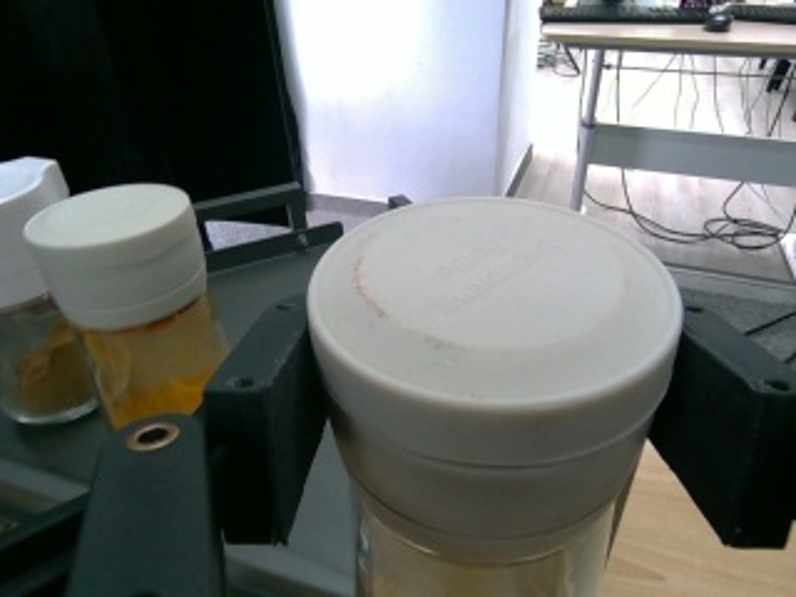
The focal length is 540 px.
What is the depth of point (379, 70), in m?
1.807
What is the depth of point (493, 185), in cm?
195.6
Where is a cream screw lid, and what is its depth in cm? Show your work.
Pixel: (493, 337)
Edges: (312, 330), (680, 330)
Apparent size = 680 - 312 = 368 px
True size ≈ 4.9 cm
Distance from the camera = focal length × true size / apparent size = 540 × 4.9 / 368 = 7.2 cm
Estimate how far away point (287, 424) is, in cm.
7.3
